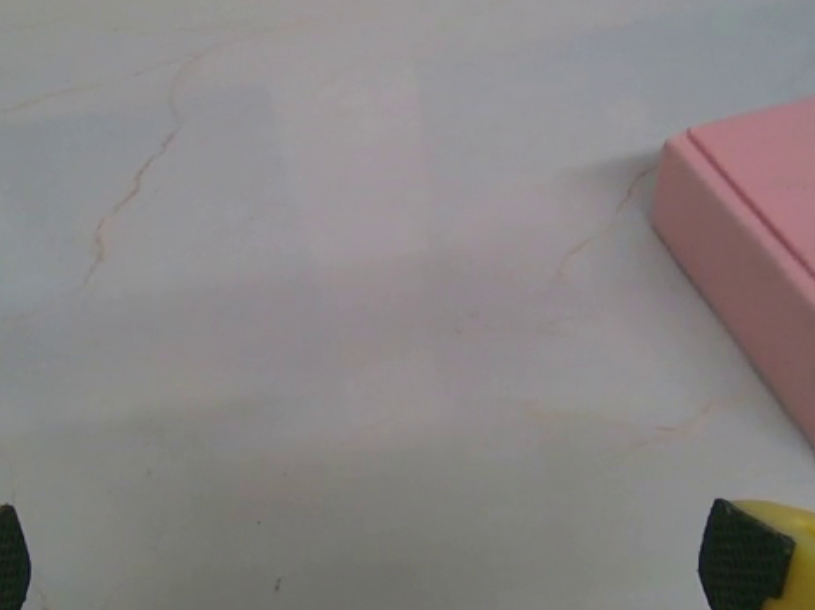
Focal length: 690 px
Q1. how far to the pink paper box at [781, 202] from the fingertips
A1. 6.5 in

